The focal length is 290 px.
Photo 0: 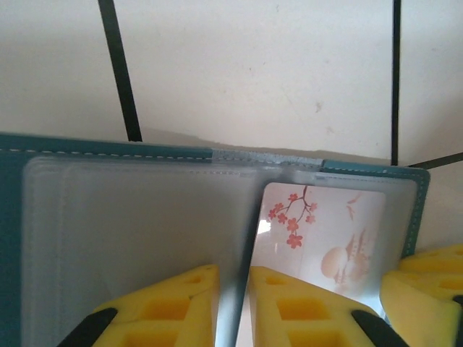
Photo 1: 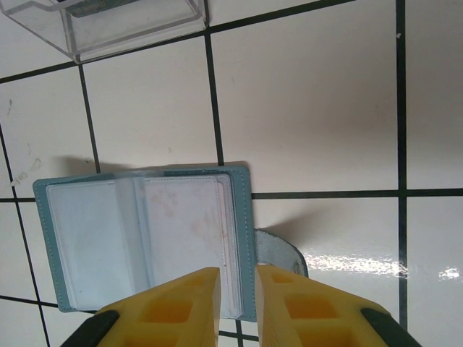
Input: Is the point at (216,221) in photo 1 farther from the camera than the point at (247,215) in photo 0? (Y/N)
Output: Y
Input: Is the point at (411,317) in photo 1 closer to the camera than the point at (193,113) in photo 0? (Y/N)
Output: N
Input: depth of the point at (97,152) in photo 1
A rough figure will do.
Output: 8 inches
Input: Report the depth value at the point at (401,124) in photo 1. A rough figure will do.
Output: 6 inches
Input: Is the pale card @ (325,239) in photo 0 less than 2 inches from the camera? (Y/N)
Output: N
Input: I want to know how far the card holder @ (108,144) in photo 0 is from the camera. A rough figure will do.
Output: 3 inches
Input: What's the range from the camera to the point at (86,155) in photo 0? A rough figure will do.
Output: 3 inches
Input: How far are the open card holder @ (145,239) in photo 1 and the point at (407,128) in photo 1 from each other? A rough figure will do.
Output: 7 inches
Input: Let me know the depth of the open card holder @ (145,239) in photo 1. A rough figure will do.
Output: 8 inches
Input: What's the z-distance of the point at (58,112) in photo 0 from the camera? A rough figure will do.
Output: 3 inches
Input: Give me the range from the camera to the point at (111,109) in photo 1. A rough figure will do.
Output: 8 inches
